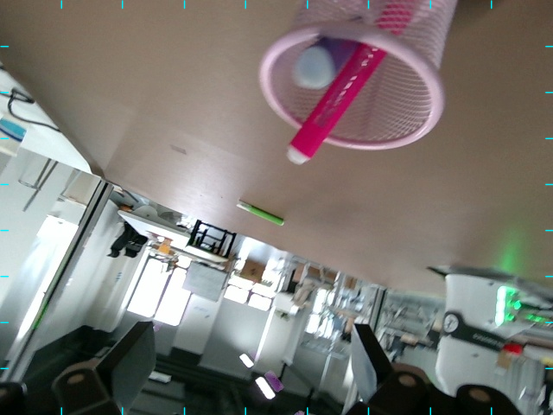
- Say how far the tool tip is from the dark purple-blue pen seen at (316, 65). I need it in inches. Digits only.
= 5.2
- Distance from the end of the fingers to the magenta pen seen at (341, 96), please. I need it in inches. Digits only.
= 5.1
